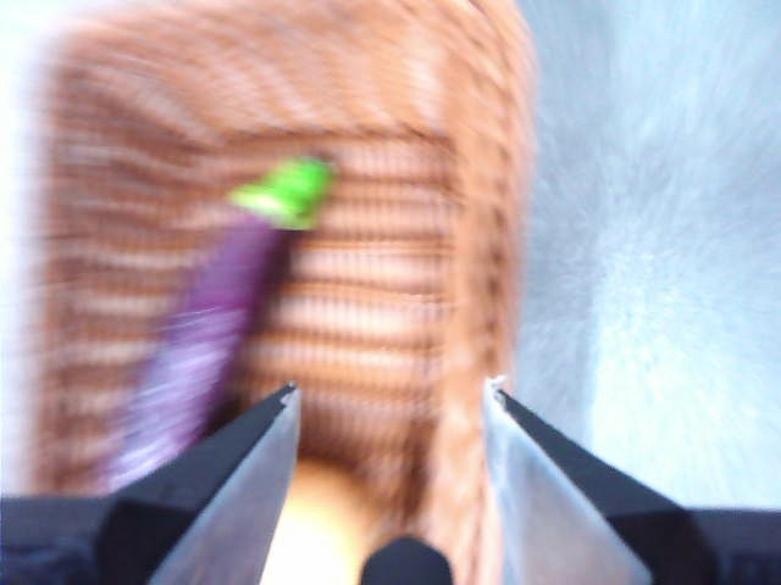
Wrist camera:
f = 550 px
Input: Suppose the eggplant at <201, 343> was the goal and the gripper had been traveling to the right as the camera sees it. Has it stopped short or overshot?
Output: overshot
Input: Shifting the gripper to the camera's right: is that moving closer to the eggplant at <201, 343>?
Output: no
